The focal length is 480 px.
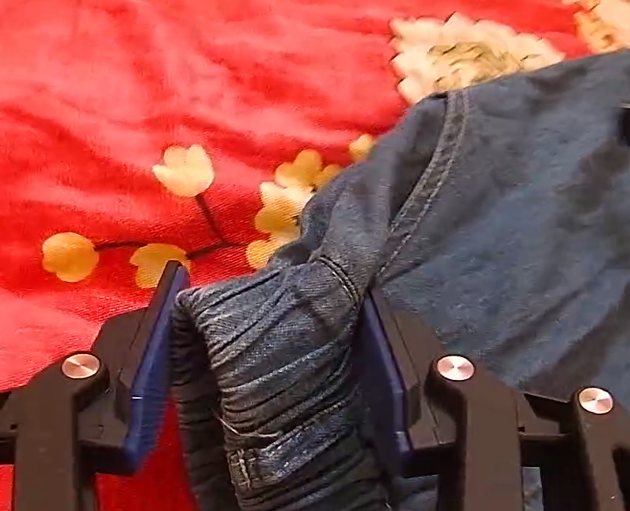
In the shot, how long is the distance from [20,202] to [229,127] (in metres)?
0.073

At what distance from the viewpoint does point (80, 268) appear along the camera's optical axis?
0.417 ft

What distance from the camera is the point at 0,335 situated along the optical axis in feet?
0.367

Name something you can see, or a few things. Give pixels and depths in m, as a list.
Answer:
- red flowered blanket (186, 12): 0.173 m
- gathered elastic waistband (288, 404): 0.103 m

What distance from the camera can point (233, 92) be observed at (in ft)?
0.537

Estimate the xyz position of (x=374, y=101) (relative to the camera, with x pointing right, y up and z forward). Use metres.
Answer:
(0.023, 0.058, 0.178)

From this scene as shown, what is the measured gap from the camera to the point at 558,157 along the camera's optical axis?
0.163 metres

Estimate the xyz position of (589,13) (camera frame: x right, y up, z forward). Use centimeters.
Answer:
(18.0, 14.1, 24.4)

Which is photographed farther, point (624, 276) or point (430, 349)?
point (624, 276)

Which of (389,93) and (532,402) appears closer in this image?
(532,402)

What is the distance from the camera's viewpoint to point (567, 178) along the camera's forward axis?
0.525 feet

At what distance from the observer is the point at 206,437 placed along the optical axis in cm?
11.0

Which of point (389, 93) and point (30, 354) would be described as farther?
point (389, 93)

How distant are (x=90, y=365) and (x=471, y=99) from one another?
14.8 cm

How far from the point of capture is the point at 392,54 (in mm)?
191

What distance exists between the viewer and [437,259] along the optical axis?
0.137 metres

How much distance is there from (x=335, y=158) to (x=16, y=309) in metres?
0.112

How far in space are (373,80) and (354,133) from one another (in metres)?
0.030
